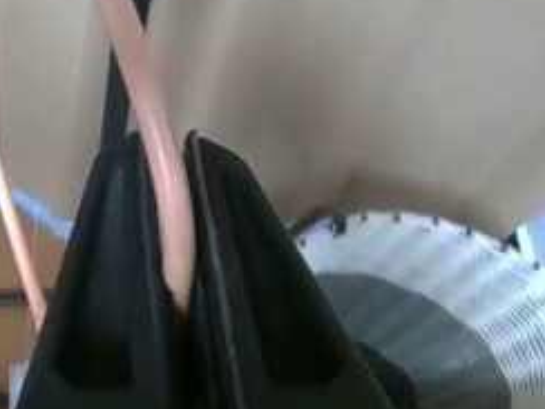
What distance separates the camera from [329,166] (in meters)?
1.176

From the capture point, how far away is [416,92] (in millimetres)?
1020

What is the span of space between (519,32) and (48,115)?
60.3cm

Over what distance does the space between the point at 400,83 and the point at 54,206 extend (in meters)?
0.560

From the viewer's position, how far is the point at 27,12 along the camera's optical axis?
2.715ft

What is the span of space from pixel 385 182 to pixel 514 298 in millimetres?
368

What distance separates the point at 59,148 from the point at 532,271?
63.8cm

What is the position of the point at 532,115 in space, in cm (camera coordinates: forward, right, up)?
(104.3, 33.2, 11.8)

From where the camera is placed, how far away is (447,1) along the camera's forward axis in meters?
0.871

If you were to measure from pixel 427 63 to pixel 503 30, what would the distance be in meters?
0.093

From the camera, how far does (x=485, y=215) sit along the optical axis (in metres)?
1.278

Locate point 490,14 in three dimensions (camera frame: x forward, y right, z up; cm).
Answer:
(89.2, 24.1, 21.6)

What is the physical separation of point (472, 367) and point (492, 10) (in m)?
0.420

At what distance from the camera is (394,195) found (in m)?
1.241

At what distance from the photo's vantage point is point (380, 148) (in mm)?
1131

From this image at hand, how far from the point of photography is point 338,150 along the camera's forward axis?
1.141 meters

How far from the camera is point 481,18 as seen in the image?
89.9 cm

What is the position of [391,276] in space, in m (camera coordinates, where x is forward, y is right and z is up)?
(0.909, 0.135, -0.084)
